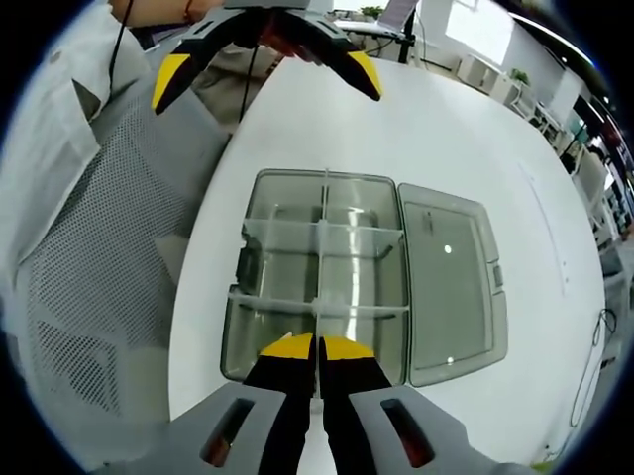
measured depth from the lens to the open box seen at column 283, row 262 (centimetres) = 18
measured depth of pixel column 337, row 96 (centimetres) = 31
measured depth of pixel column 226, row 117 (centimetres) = 77
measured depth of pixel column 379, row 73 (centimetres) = 38
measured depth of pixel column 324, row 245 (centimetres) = 17
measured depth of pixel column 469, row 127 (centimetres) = 30
